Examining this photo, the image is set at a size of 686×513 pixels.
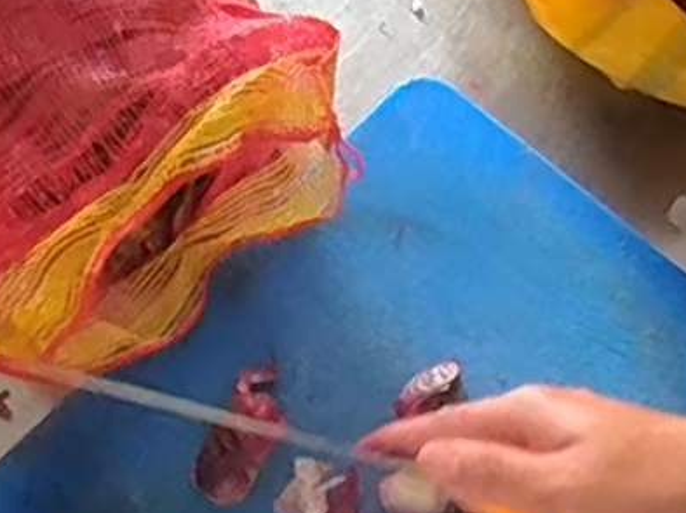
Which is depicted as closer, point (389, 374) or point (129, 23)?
point (129, 23)

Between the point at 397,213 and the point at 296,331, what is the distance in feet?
0.307

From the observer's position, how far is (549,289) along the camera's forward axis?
0.605 metres

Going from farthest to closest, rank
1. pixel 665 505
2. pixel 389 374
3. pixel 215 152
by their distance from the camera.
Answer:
pixel 389 374, pixel 215 152, pixel 665 505

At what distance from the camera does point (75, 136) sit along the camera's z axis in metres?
0.513

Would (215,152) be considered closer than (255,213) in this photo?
Yes

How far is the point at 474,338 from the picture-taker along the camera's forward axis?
0.597 metres

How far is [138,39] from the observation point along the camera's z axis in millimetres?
524

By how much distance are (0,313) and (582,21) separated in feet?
1.146

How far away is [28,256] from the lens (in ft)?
1.768

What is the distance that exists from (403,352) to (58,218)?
0.672ft

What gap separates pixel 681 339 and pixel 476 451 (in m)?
0.212

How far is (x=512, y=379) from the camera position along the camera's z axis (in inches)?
23.10

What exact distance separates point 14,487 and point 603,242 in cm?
35.7

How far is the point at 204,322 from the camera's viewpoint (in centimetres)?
59.6

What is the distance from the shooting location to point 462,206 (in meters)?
0.619

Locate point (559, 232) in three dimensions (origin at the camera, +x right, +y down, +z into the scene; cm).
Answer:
(12.7, -1.5, 60.9)

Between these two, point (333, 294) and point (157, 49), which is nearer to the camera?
point (157, 49)

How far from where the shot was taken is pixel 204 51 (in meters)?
0.526

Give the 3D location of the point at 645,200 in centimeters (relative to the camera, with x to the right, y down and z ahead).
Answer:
(18.8, -3.5, 64.6)

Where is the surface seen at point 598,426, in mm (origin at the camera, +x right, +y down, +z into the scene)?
(103, 69, 423)

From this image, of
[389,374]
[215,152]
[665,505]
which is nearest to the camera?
[665,505]

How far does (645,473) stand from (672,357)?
0.187 meters
